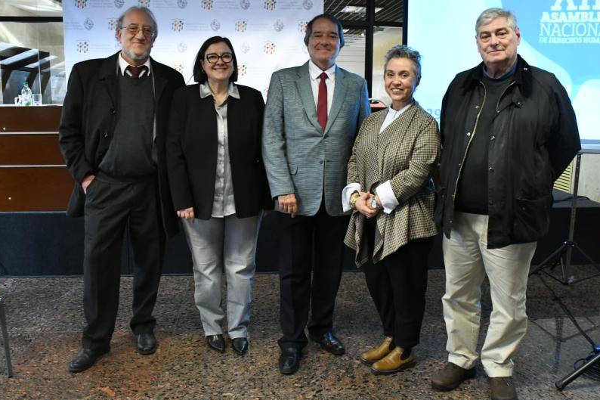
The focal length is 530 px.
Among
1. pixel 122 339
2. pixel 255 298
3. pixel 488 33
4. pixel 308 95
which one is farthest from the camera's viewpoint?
pixel 255 298

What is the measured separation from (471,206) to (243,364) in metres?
1.32

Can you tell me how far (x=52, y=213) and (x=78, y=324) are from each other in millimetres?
1092

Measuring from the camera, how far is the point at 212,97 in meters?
2.50

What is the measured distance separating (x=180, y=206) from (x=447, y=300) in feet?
4.24

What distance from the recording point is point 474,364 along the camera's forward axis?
2479mm

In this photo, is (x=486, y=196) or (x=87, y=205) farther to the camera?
(x=87, y=205)

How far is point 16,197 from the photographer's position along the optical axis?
397 centimetres

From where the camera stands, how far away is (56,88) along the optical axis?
6.78 metres

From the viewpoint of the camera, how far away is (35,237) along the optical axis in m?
3.89

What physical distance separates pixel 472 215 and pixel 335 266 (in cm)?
72

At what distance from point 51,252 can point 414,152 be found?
290 cm

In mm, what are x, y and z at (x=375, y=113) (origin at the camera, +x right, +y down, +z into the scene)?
(342, -388, 2371)

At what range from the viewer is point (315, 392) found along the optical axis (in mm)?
2336

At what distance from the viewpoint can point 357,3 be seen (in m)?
6.74

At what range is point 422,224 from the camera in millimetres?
2270

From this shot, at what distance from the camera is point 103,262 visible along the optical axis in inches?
102

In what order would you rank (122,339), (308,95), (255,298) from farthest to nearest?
1. (255,298)
2. (122,339)
3. (308,95)

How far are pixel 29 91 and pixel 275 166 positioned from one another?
378cm

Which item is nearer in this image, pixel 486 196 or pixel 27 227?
pixel 486 196

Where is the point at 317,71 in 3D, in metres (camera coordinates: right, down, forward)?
(0.08, -0.60, 2.46)

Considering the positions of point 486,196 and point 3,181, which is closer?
point 486,196

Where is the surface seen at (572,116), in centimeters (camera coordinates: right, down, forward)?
(107, -33, 204)
